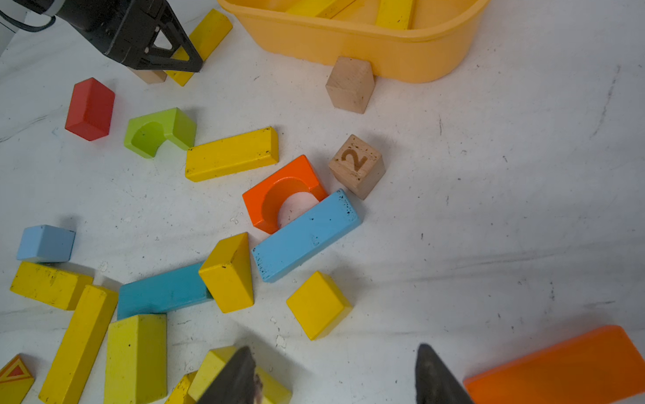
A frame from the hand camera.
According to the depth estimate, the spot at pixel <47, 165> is 15 inches from the camera.
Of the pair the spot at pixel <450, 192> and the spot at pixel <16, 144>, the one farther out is the spot at pixel <16, 144>.
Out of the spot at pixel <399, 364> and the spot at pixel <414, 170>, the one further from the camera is the spot at pixel <414, 170>.
